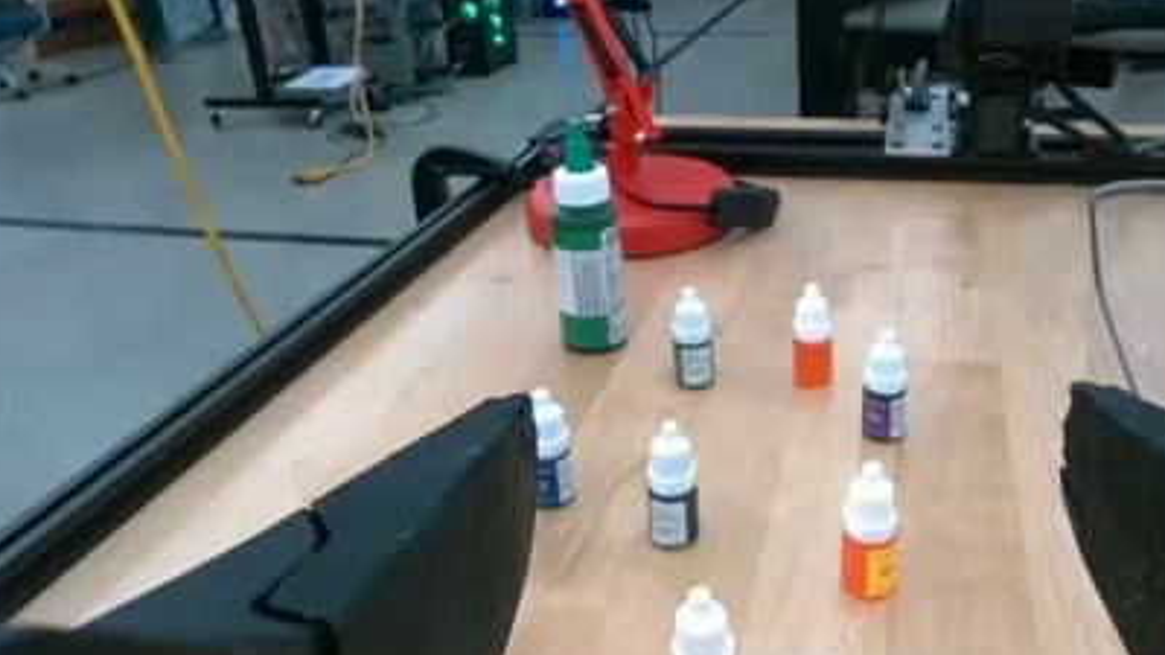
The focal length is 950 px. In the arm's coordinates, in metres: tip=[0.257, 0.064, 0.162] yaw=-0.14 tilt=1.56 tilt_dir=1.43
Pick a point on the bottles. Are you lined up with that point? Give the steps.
Bottles: pixel (674, 487)
Spot straight below the gripper: below the picture
Gap right in the picture ≈ -0.027 m
Gap up in the picture ≈ 0.192 m
Picture right, in the arm's axes = (cos(yaw), sin(yaw)) = (cos(-0.14), sin(-0.14)) = (0.990, -0.140)
Picture up, in the arm's axes = (-sin(yaw), cos(yaw)) = (0.140, 0.990)
Move = gap right * picture right + gap up * picture up = -0.027 * (0.990, -0.140) + 0.192 * (0.140, 0.990) = (0.000, 0.194) m
New position = tip + move = (0.257, 0.064) + (0.000, 0.194) = (0.257, 0.258) m
Distance to move = sqrt(0.000^2 + 0.194^2) = 0.194 m
Lined up (within 0.02 m)? 0.194 >= 0.02, so no
